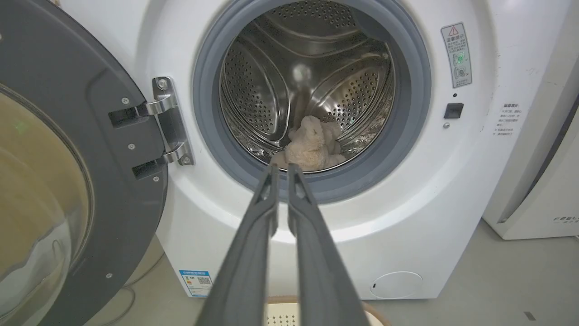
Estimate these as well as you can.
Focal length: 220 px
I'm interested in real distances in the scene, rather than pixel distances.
The point at x=429, y=61 and the point at x=126, y=264 are 0.511 meters apart.
The point at x=371, y=268 and the point at x=361, y=198 are 0.175 meters apart.
The point at x=87, y=270 and the point at x=150, y=40 are 0.316 meters apart.
